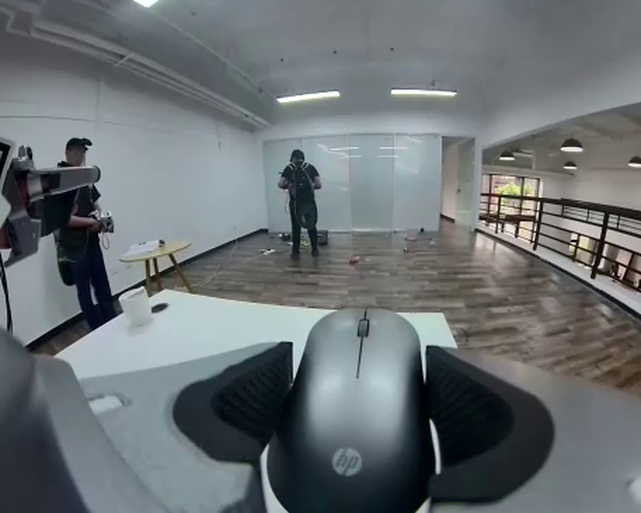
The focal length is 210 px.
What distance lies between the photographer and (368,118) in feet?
12.499

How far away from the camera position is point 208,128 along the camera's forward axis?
124.20 inches

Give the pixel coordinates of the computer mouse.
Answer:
(352, 431)

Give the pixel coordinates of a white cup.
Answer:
(139, 307)

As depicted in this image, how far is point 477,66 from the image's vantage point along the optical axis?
87.63 inches

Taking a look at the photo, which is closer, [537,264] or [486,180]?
[537,264]

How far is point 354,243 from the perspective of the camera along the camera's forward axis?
12.336ft

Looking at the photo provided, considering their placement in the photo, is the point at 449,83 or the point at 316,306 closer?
the point at 316,306

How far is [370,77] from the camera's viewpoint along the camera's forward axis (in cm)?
331.2

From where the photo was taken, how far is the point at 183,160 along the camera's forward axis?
2827mm

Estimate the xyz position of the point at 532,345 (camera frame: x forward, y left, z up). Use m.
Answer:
(0.928, -1.359, -0.615)

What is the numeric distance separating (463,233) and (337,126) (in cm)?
350.0

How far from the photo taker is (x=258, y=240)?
4.382 meters

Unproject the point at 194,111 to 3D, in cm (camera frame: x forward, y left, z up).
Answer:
(279.3, 206.4, 222.9)

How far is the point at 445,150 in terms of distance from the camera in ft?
15.226

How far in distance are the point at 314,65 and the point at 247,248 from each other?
3.455 meters

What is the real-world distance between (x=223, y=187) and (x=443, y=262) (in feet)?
12.674

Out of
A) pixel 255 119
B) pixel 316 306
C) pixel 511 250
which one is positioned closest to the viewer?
pixel 316 306

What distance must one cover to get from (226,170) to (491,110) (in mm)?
5271
